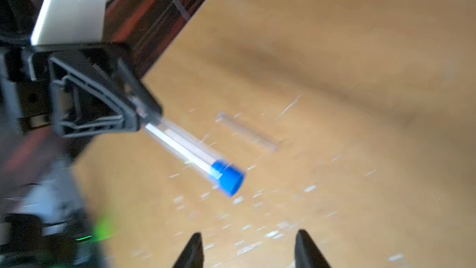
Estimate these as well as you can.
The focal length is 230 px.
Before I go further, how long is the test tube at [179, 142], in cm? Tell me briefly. 7.7 cm or so.
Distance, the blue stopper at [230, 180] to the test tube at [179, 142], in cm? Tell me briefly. Approximately 4.6 cm.
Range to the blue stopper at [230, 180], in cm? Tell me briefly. 14.9 cm or so.
